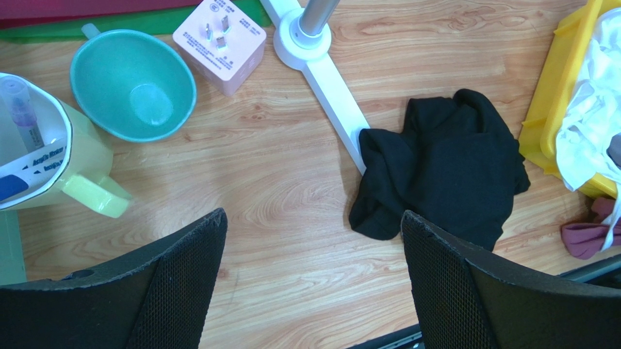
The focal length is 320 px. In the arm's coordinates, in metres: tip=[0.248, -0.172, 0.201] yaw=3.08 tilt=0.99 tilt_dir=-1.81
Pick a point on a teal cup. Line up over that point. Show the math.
Teal cup: pixel (130, 75)
Where the gripper would land: (268, 211)
Error right in the picture ≈ -0.133 m
Error up in the picture ≈ 0.125 m
Picture right, in the arm's axes = (cos(yaw), sin(yaw)) = (cos(3.08), sin(3.08)) = (-0.998, 0.062)
Picture up, in the arm's axes = (-sin(yaw), cos(yaw)) = (-0.062, -0.998)
Move = error right · picture right + error up · picture up = -0.133 · (-0.998, 0.062) + 0.125 · (-0.062, -0.998) = (0.125, -0.133) m
Goal = tip + move = (0.248, -0.172) + (0.125, -0.133) = (0.373, -0.305) m
Distance to move = √(0.125² + (-0.133)²) = 0.183 m
Lined up before moving (within 0.02 m)? 0.183 ≥ 0.02, so no
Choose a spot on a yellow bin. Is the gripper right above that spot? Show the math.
Yellow bin: pixel (542, 122)
Where the gripper would land: (268, 211)
Error right in the picture ≈ 0.334 m
Error up in the picture ≈ 0.112 m
Picture right, in the arm's axes = (cos(yaw), sin(yaw)) = (cos(3.08), sin(3.08)) = (-0.998, 0.062)
Picture up, in the arm's axes = (-sin(yaw), cos(yaw)) = (-0.062, -0.998)
Move = error right · picture right + error up · picture up = 0.334 · (-0.998, 0.062) + 0.112 · (-0.062, -0.998) = (-0.340, -0.091) m
Goal = tip + move = (0.248, -0.172) + (-0.340, -0.091) = (-0.092, -0.263) m
Distance to move = √((-0.340)² + (-0.091)²) = 0.352 m
Lined up (within 0.02 m)? 0.352 ≥ 0.02, so no
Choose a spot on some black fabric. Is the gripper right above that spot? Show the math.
Black fabric: pixel (445, 172)
Where the gripper would land: (268, 211)
Error right in the picture ≈ 0.178 m
Error up in the picture ≈ 0.042 m
Picture right, in the arm's axes = (cos(yaw), sin(yaw)) = (cos(3.08), sin(3.08)) = (-0.998, 0.062)
Picture up, in the arm's axes = (-sin(yaw), cos(yaw)) = (-0.062, -0.998)
Move = error right · picture right + error up · picture up = 0.178 · (-0.998, 0.062) + 0.042 · (-0.062, -0.998) = (-0.180, -0.031) m
Goal = tip + move = (0.248, -0.172) + (-0.180, -0.031) = (0.068, -0.203) m
Distance to move = √((-0.180)² + (-0.031)²) = 0.183 m
Lined up (within 0.02 m)? 0.183 ≥ 0.02, so no
